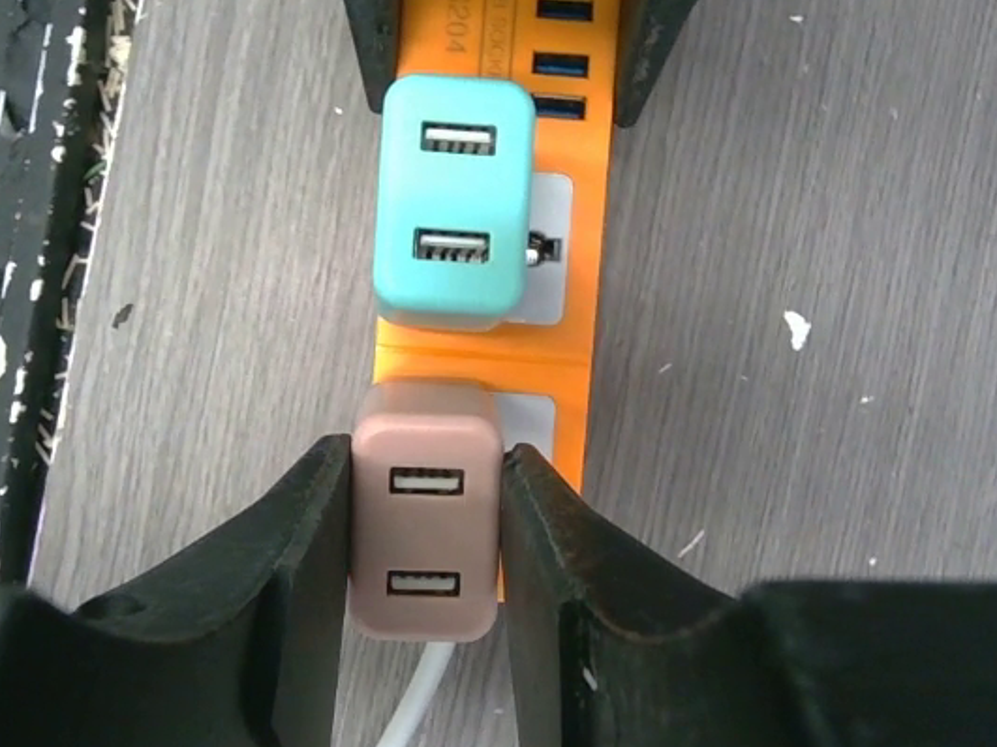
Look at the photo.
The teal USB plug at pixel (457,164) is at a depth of 13.4 centimetres.
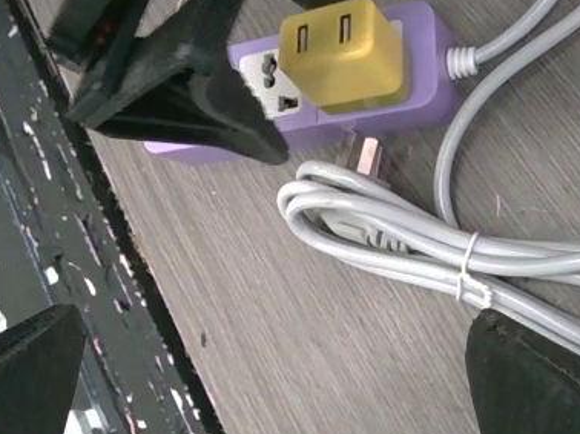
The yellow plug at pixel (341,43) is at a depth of 24.8 centimetres.
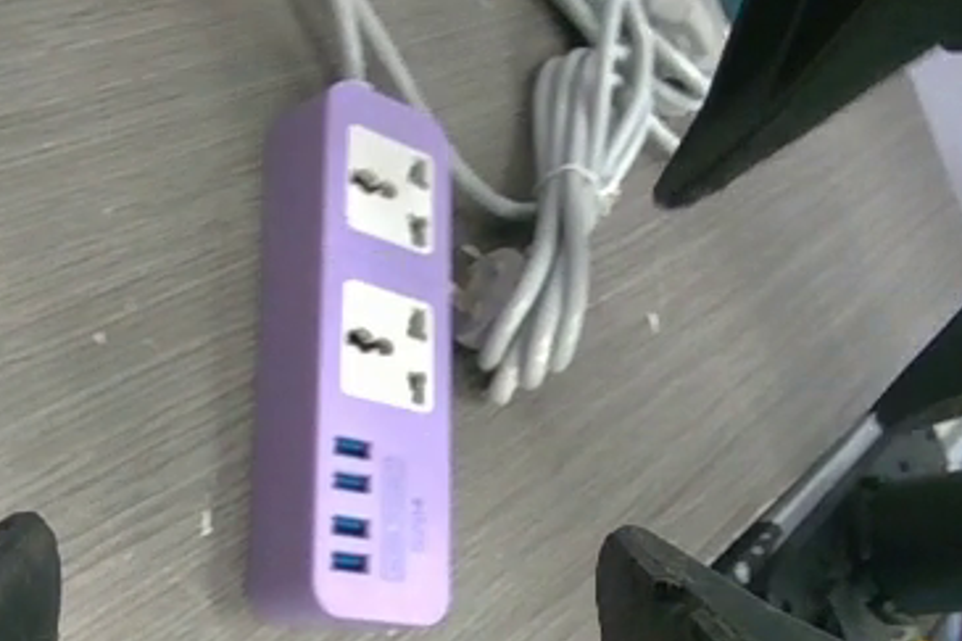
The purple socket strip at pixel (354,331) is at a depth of 32.2 centimetres.
